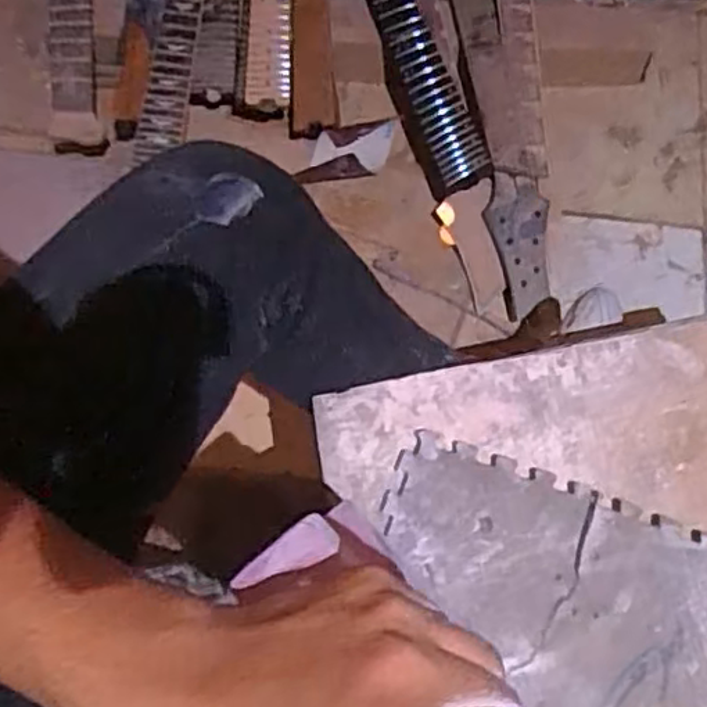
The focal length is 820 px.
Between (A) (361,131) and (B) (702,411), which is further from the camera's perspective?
(A) (361,131)

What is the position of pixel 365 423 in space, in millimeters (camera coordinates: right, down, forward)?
(12, 49, 628)

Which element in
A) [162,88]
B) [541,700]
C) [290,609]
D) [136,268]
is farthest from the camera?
[162,88]

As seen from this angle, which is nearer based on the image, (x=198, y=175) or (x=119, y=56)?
(x=198, y=175)

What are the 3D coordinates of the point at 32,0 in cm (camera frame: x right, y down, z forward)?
(-46.1, -51.8, 121.8)

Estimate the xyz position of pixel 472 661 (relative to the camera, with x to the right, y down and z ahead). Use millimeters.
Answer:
(44, 108, 306)

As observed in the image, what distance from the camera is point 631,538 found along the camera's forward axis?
57.3 centimetres

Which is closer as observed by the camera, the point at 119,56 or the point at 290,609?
the point at 290,609

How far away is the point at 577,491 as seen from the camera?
593mm

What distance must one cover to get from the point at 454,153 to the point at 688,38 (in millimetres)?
431

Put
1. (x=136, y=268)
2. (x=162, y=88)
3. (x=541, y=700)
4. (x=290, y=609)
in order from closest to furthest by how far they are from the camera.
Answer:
1. (x=290, y=609)
2. (x=136, y=268)
3. (x=541, y=700)
4. (x=162, y=88)

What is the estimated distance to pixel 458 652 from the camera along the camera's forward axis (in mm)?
305

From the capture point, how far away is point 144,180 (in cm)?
50.8

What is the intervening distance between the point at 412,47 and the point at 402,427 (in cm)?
67.1

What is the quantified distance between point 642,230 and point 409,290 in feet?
1.096

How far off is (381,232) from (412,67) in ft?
0.797

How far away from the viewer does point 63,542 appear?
1.135 feet

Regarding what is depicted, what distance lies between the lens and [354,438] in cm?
62.8

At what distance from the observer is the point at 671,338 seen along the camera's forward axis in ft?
2.052

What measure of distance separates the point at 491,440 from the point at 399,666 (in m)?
0.346

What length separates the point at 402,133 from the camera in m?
1.099

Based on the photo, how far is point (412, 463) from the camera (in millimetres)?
606

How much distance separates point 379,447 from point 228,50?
2.267ft
